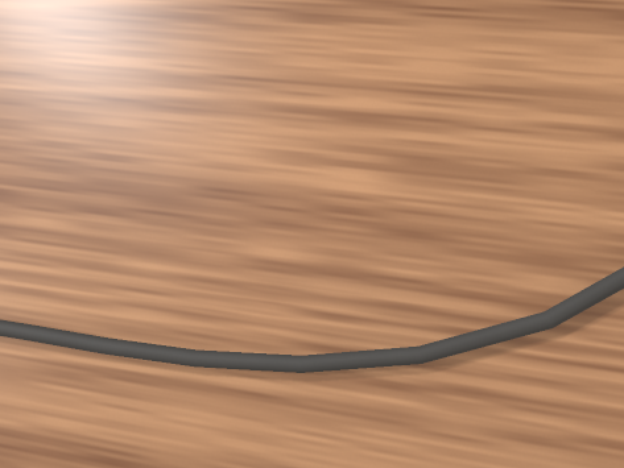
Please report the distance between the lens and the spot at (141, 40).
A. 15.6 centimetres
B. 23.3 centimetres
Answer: B
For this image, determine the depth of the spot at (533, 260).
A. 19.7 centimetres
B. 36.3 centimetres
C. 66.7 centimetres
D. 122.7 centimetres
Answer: A
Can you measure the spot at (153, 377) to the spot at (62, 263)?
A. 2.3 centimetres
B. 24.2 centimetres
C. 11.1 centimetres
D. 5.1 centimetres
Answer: D
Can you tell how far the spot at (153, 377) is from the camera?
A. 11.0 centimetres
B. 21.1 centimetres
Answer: B
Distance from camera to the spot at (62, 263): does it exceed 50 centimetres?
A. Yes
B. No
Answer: B
